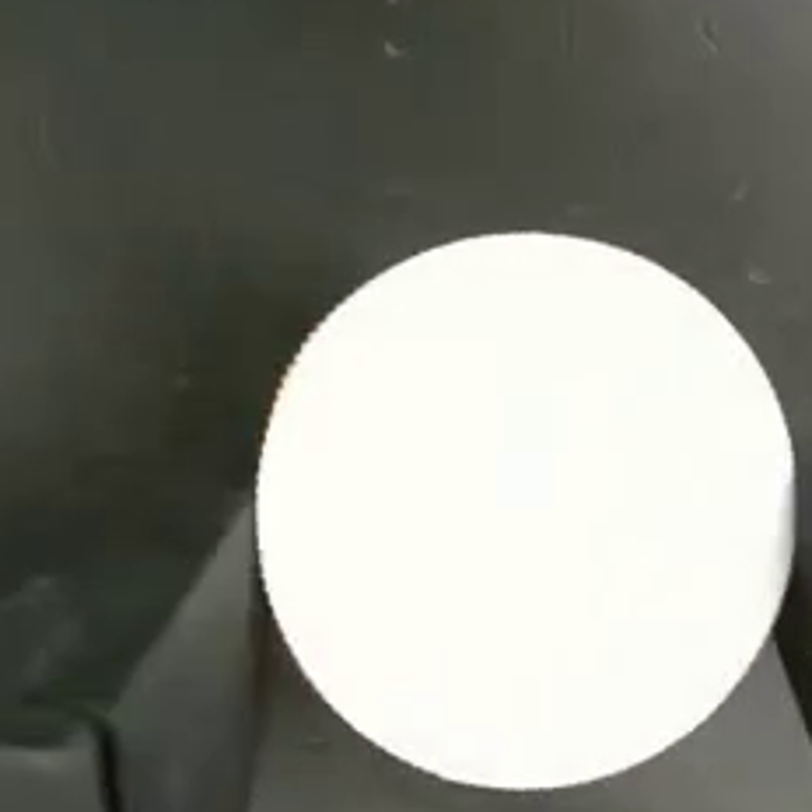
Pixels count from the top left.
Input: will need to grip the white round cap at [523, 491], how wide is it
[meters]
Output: I'd say 0.043 m.
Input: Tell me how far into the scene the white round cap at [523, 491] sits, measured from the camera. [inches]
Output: Approximately 3.5 in.
